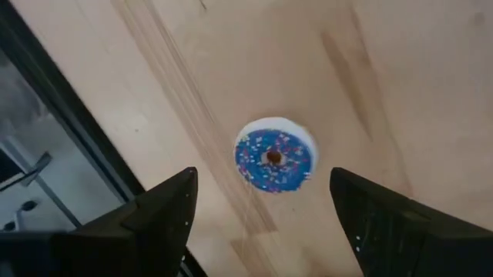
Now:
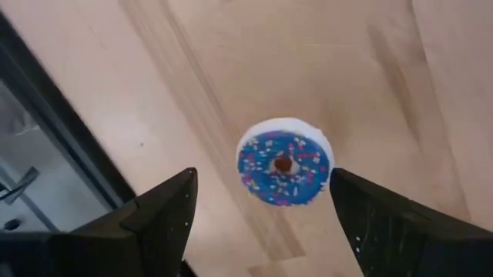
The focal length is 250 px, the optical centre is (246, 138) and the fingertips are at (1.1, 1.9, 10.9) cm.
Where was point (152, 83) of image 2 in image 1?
[146, 81]
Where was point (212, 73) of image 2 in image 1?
[196, 73]
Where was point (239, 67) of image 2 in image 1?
[218, 68]
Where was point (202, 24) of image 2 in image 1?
[186, 31]
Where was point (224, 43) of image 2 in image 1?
[205, 47]
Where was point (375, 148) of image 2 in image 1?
[334, 138]
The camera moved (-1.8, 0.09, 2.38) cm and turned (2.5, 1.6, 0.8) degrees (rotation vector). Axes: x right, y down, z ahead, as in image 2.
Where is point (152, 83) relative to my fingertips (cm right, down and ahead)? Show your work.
In image 1: (146, 81)
Lens distortion: small
Corrected for the turn = (146, 81) rotated by (-2.5, -1.6, -0.8) degrees = (138, 93)
Parallax in x = 138 − 152 = -14 px
Pixels from centre = 138 − 246 = -108 px
Depth = (focal length × move right − pixels from centre × move ahead) / parallax = (250 × (-1.8) − (-108) × 2.38) / (-14) = (-450 − (-257.04)) / (-14) = -192.96 / (-14) = 13.8 cm
Right of the camera = (x − centre x) × depth / focal length = (152 − 246) × 13.8 / 250 = -5.2 cm
Down from the camera = (y − centre y) × depth / focal length = (83 − 138) × 13.8 / 250 = -3.0 cm
Offset = (right, down, depth) − fingertips = (-5.2, -3.0, 13.8) − (1.1, 1.9, 10.9) = (-6.3, -4.9, 2.9) cm
Would the fingertips close on that exact spot? no
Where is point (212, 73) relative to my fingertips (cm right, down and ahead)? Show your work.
In image 1: (196, 73)
Lens distortion: small
Corrected for the turn = (196, 73) rotated by (-2.5, -1.6, -0.8) degrees = (188, 85)
Parallax in x = 188 − 212 = -24 px
Pixels from centre = 188 − 246 = -58 px
Depth = (focal length × move right − pixels from centre × move ahead) / parallax = (250 × (-1.8) − (-58) × 2.38) / (-24) = (-450 − (-138.04)) / (-24) = -311.96 / (-24) = 13.0 cm
Right of the camera = (x − centre x) × depth / focal length = (212 − 246) × 13.0 / 250 = -1.8 cm
Down from the camera = (y − centre y) × depth / focal length = (73 − 138) × 13.0 / 250 = -3.4 cm
Offset = (right, down, depth) − fingertips = (-1.8, -3.4, 13.0) − (1.1, 1.9, 10.9) = (-2.9, -5.3, 2.1) cm
Would the fingertips close on that exact spot? no
